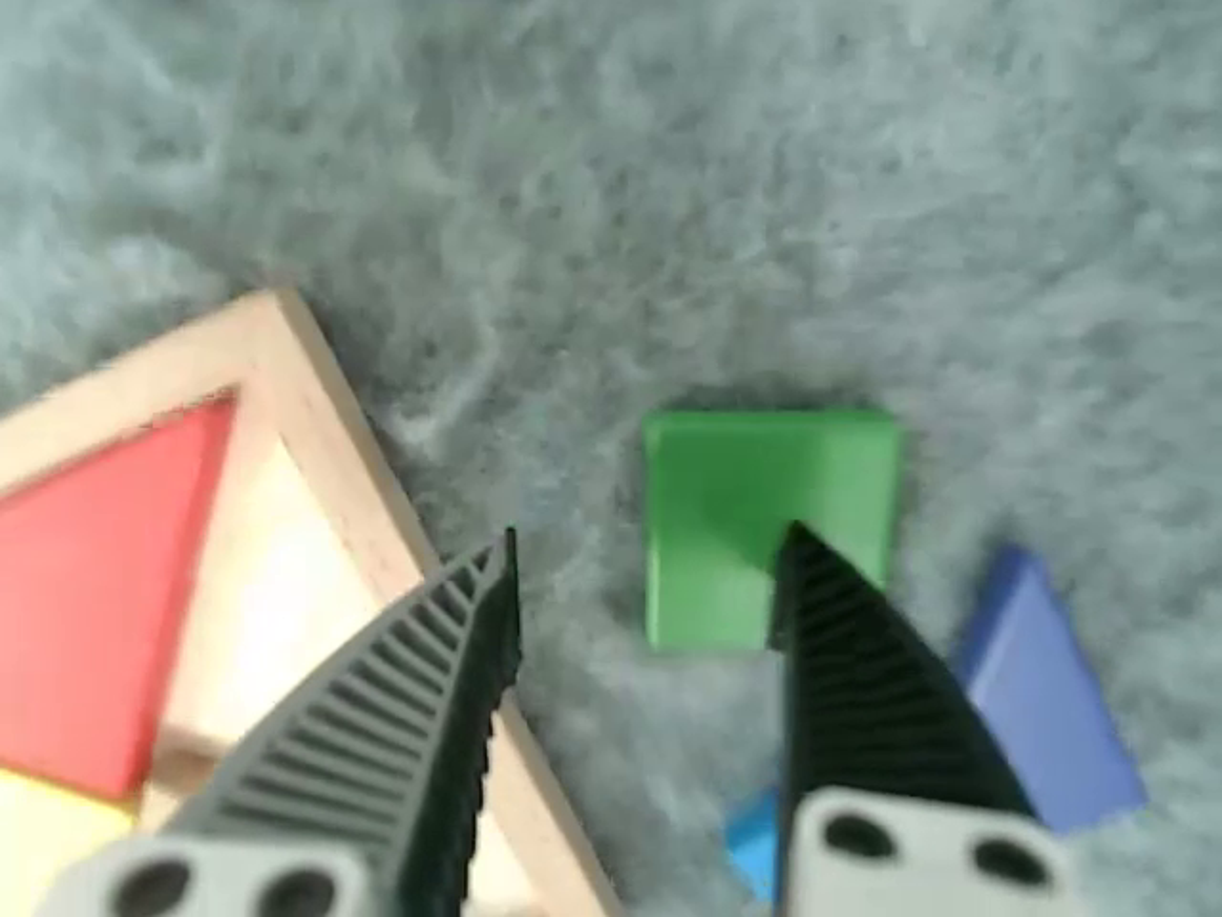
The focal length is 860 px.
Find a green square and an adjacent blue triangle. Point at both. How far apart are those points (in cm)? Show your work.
Green square: at (736, 476), depth ≈ 12.2 cm
Adjacent blue triangle: at (1024, 673), depth ≈ 12.7 cm
Gap across the image ≈ 5.2 cm
Depth gap = 12.7 - 12.2 = 0.5 cm
Total distance = √(gap across the image² + depth gap²) = √(5.2² + 0.5²) = 5.2 cm
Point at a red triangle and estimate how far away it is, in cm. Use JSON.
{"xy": [100, 539], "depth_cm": 12.5}
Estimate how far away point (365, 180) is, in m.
0.120
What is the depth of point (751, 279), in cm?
12.2
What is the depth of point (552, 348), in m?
0.126
